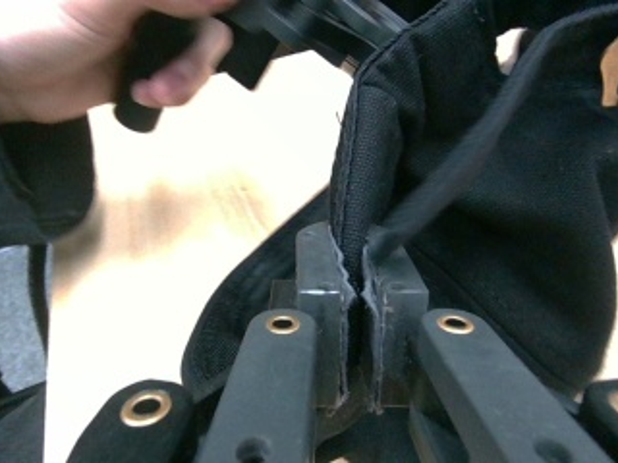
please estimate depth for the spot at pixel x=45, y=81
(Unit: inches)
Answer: The camera is 7.4 inches from the spot at pixel x=45, y=81.
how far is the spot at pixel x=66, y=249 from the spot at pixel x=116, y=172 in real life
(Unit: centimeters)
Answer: Just about 7.1 centimeters.
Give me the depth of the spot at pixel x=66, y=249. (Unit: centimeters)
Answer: 24.4 centimeters, roughly.
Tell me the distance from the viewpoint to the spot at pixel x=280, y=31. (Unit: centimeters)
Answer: The spot at pixel x=280, y=31 sits about 14.0 centimeters away.
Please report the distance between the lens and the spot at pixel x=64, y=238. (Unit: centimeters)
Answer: I'd estimate 24.9 centimeters.
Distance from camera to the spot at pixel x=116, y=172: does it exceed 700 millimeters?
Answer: No
